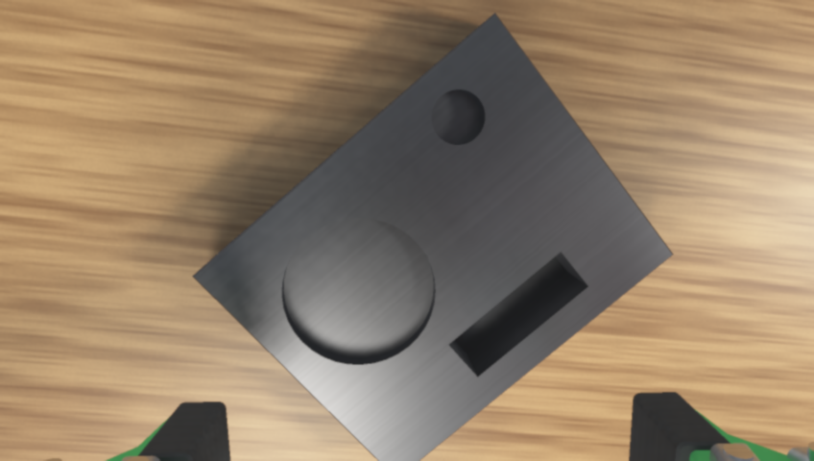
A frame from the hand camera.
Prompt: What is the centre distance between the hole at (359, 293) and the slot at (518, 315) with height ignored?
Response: 46 mm

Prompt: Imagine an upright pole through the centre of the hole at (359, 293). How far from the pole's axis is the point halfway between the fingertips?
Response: 30 mm

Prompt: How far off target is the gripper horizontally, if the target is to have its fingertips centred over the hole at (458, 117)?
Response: 74 mm

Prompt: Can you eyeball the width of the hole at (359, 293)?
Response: 42 mm

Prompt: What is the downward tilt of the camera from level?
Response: 78°

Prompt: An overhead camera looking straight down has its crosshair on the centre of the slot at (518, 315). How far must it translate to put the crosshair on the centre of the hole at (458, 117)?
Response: 58 mm

